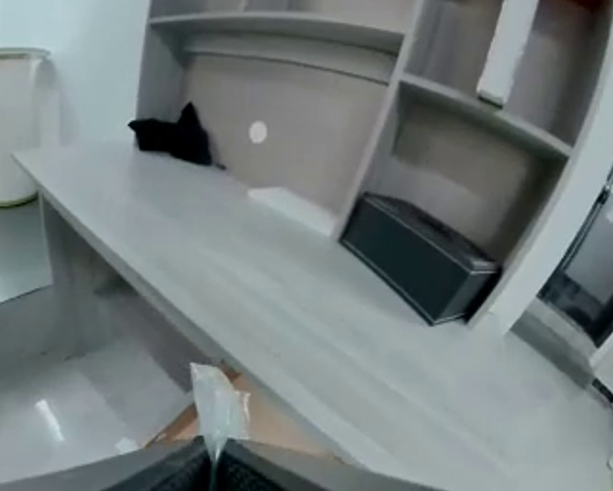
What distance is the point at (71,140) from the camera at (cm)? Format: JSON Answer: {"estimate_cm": 117.9}
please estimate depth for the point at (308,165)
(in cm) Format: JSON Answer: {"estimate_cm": 65.6}
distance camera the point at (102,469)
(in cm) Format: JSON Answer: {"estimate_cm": 5.3}
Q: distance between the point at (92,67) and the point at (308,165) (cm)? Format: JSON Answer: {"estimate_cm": 110.4}
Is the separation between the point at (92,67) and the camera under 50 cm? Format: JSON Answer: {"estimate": false}
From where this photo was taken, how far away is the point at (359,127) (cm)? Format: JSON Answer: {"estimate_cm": 58.8}
